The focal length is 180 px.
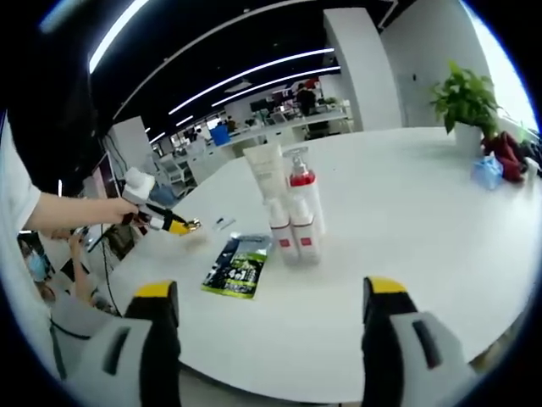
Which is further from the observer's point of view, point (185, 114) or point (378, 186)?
point (185, 114)

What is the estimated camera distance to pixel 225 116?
529.5cm

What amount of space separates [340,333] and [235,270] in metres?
0.21

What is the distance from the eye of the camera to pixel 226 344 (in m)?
0.18

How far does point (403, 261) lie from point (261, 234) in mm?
286

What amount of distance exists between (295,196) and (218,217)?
34.7 centimetres

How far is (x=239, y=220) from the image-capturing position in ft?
1.53

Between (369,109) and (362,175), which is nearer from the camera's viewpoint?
(362,175)

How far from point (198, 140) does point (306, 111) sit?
242.9cm

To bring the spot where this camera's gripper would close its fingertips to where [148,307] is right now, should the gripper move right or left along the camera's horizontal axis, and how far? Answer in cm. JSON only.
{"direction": "left", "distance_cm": 7.4}

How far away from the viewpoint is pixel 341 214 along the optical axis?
1.160 feet

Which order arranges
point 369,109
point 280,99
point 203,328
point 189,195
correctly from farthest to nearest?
1. point 280,99
2. point 369,109
3. point 189,195
4. point 203,328

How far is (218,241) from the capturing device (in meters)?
0.41

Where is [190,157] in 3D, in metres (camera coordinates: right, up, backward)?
(-1.437, 0.818, -2.927)

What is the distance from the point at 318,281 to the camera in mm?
235

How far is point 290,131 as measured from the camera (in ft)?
7.42

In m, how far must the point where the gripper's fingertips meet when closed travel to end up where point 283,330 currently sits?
0.12

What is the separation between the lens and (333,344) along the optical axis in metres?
0.14

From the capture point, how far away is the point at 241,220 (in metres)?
0.46

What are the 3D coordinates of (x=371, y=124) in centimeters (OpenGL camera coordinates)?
(149.9, 114.9, -211.9)

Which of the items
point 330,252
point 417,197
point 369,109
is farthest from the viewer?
point 369,109

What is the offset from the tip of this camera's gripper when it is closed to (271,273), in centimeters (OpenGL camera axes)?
(-0.8, -6.2, -15.1)

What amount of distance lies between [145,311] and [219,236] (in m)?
0.37

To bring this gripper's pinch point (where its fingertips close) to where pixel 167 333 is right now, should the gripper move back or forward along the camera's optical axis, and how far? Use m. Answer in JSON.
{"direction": "back", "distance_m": 0.073}

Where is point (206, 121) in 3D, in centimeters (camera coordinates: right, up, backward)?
(-212.0, 270.9, -526.8)

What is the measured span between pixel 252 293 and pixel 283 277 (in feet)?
0.18

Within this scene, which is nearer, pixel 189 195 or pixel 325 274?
pixel 325 274
